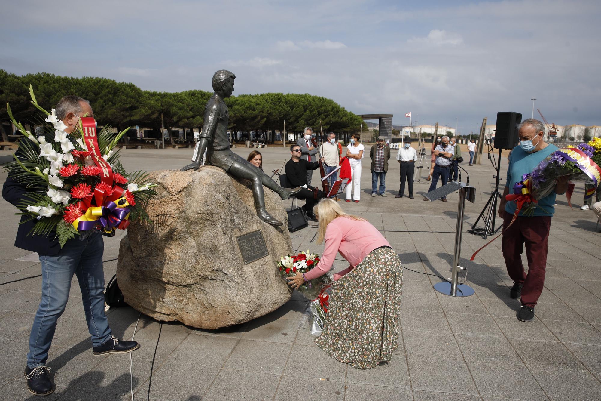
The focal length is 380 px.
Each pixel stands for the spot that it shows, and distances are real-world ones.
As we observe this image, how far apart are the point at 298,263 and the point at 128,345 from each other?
1676 millimetres

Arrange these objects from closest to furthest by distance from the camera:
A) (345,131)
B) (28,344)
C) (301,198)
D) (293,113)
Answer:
(28,344)
(301,198)
(293,113)
(345,131)

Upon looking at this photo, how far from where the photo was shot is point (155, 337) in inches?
142

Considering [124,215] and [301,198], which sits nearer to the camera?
[124,215]

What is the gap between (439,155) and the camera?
11328mm

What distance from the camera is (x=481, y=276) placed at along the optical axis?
537cm

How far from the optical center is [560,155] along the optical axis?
3.48 meters

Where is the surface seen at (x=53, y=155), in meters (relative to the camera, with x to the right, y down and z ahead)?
(-1.61, -0.29, 2.47)

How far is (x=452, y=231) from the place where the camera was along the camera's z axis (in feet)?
26.3

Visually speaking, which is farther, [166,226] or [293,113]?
[293,113]

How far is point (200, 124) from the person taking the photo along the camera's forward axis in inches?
1607

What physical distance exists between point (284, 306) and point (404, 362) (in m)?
1.52

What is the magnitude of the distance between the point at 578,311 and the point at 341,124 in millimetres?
61260

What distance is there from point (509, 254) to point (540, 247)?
1.37 ft

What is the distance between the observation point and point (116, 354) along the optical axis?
3281 millimetres

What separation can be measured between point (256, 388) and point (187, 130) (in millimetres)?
70734

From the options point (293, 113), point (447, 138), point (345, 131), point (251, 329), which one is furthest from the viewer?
point (345, 131)

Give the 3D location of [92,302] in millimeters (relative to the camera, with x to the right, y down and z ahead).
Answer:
(-1721, 844, 3146)

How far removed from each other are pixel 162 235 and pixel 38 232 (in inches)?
42.7

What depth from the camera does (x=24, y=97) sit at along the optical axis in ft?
96.4

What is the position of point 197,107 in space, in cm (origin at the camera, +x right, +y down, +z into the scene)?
(-1155, -1036, 4266)

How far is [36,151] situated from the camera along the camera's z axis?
8.86 feet
